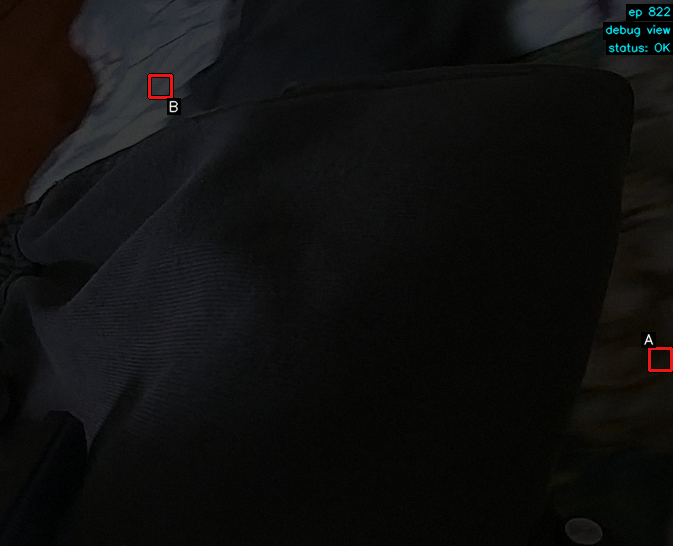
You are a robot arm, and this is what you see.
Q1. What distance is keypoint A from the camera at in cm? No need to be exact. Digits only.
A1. 26

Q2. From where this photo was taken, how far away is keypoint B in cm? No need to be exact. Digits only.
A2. 103

